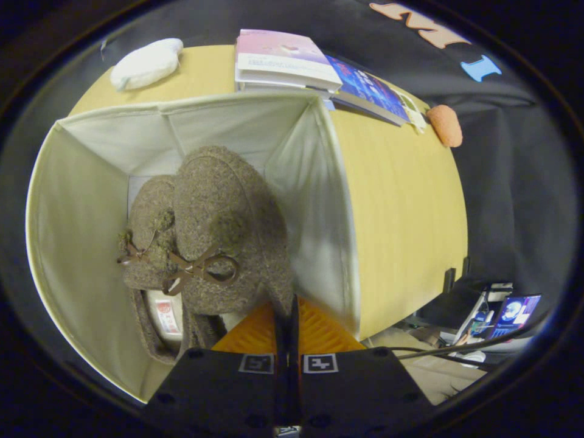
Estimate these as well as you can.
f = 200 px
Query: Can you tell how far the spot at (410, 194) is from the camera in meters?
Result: 0.39m
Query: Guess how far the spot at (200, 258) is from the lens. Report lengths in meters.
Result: 0.11m
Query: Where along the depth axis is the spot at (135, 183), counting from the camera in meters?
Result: 0.19m
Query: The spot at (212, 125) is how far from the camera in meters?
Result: 0.12m
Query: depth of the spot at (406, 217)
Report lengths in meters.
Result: 0.37m
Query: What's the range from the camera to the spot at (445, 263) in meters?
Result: 0.43m
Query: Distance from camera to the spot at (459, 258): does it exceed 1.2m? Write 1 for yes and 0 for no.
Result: 0
